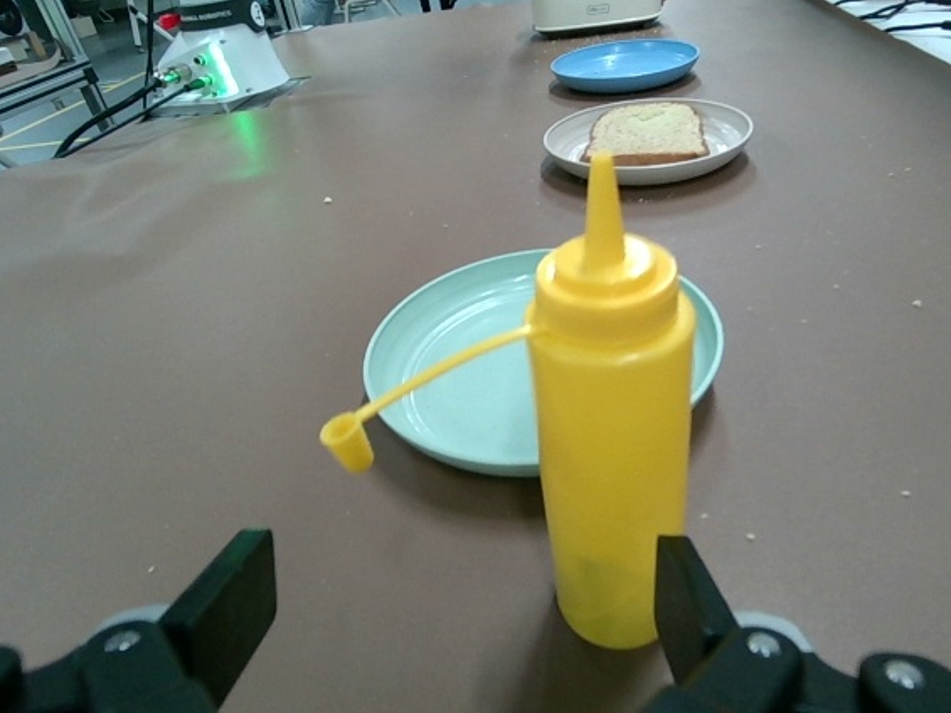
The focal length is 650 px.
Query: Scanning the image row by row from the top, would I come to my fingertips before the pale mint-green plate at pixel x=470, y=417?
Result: No.
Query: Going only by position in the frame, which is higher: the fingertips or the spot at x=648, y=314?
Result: The spot at x=648, y=314 is higher in the frame.
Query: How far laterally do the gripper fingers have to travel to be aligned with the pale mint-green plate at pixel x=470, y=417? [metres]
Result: 0.011 metres to the left, roughly.
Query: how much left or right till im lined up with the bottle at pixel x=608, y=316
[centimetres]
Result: Roughly 3.4 centimetres to the right for the bottle at pixel x=608, y=316.
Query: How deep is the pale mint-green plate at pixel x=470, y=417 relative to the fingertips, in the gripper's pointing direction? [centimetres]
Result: Looks like 18.2 centimetres.
